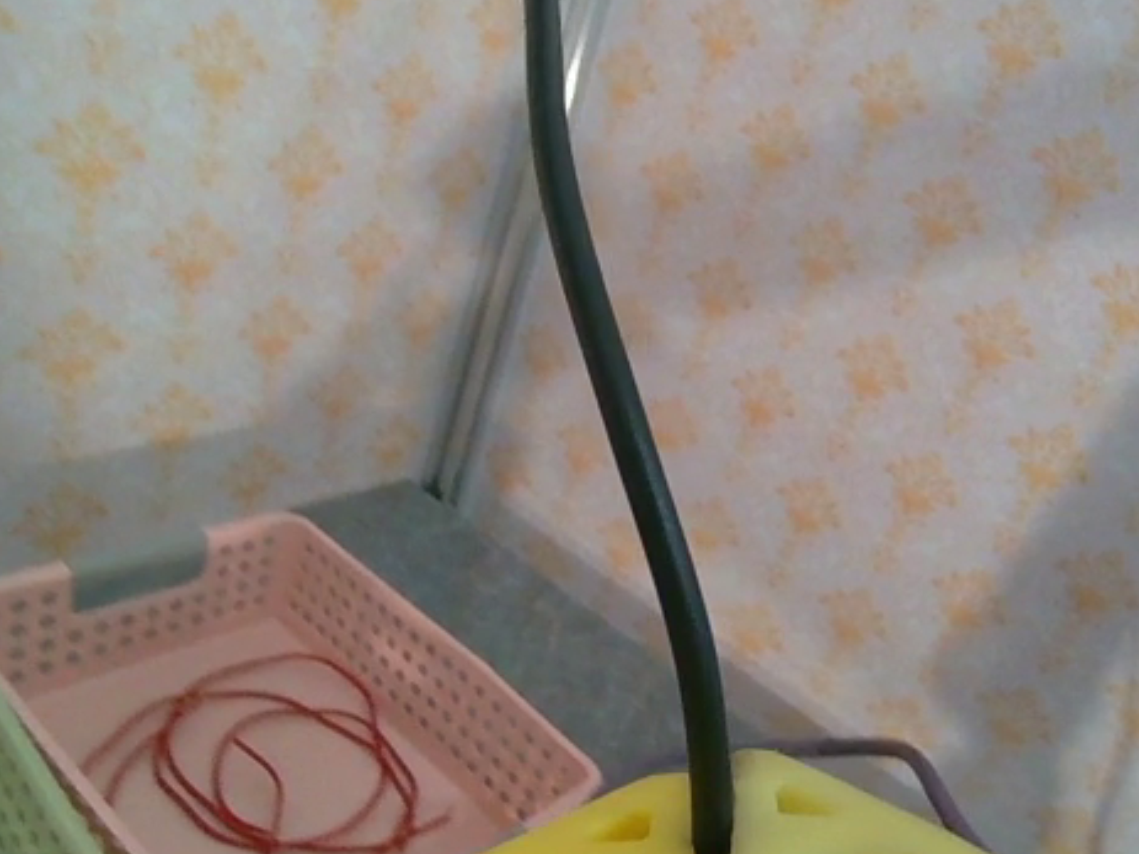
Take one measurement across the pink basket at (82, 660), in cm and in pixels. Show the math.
Actual span ≈ 21.6 cm
Edges: (88, 818), (420, 615)
Span in pixels = √((420 − 88)² + (818 − 615)²) = 389 px
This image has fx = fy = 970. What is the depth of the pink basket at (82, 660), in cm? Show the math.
Distance = focal length × actual span ÷ span in pixels = 970 × 21.6 ÷ 389 = 53.9 cm
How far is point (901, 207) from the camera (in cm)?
69.2
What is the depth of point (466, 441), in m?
0.911
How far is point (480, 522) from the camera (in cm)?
95.0
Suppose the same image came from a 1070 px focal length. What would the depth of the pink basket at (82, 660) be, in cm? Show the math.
Distance = focal length × actual span ÷ span in pixels = 1070 × 21.6 ÷ 389 = 59.4 cm
